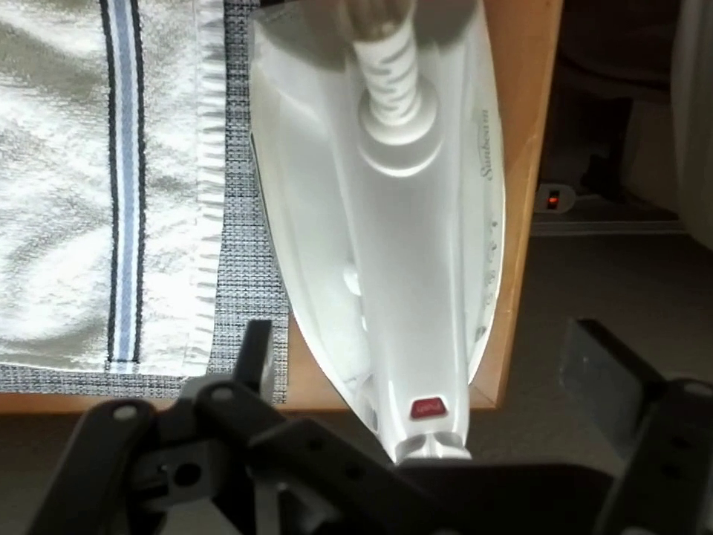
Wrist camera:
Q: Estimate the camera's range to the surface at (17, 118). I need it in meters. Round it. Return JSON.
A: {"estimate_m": 0.25}
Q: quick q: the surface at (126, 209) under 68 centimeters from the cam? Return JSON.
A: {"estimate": true}
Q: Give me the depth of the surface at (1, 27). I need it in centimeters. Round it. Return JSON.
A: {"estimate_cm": 24}
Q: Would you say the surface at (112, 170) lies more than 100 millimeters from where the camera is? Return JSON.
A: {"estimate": true}
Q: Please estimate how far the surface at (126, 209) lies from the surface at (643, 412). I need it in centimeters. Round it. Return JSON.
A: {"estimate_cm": 24}
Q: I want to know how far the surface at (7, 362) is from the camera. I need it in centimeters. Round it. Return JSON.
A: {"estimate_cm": 30}
